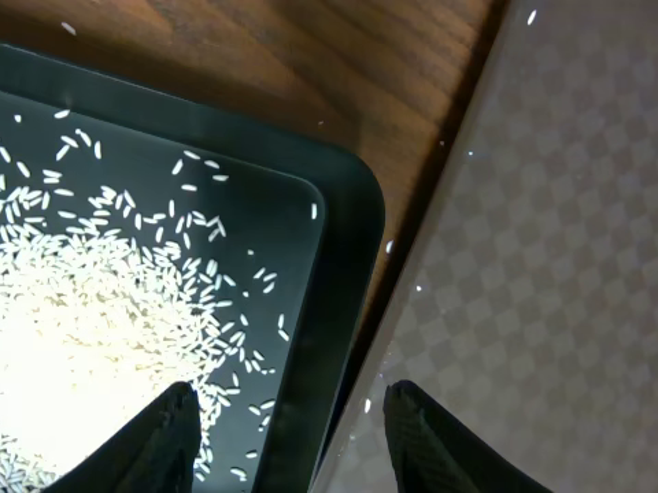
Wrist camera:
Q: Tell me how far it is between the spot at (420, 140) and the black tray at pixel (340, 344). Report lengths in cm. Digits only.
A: 9.9
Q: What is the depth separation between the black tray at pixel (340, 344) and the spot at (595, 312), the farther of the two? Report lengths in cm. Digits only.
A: 6.1
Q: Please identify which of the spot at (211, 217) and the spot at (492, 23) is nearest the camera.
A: spot at (211, 217)
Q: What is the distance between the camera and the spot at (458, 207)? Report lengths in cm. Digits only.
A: 21.4
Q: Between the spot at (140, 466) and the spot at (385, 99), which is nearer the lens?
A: spot at (140, 466)
